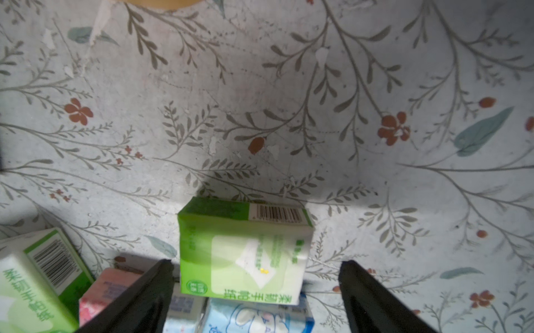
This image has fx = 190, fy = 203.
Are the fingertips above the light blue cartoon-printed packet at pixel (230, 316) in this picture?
Yes
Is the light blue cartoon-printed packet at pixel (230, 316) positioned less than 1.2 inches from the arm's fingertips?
No
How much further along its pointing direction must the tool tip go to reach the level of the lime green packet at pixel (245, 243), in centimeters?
Roughly 0.8 centimeters
